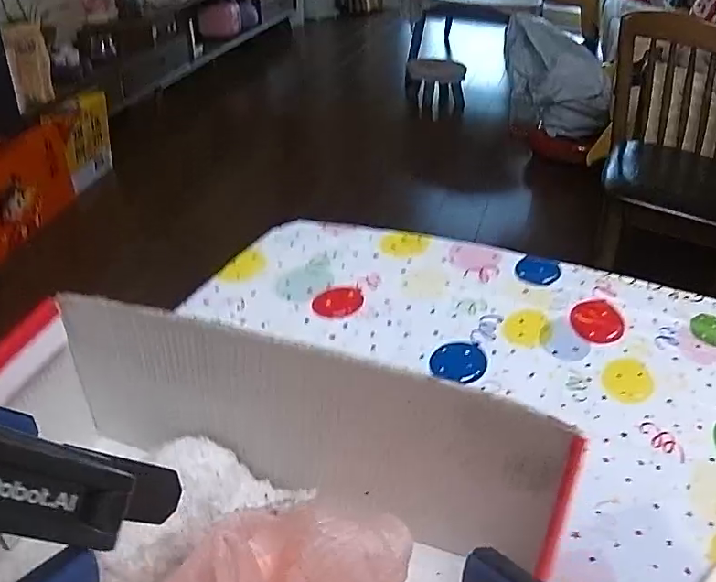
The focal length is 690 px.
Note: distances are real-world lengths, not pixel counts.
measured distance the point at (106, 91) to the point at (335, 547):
8.7 ft
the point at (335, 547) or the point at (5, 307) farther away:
The point at (5, 307)
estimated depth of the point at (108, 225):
7.0 ft
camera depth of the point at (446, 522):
1.0 ft
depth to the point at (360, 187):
7.5 ft
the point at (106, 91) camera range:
8.3 ft
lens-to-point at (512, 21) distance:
7.5 ft
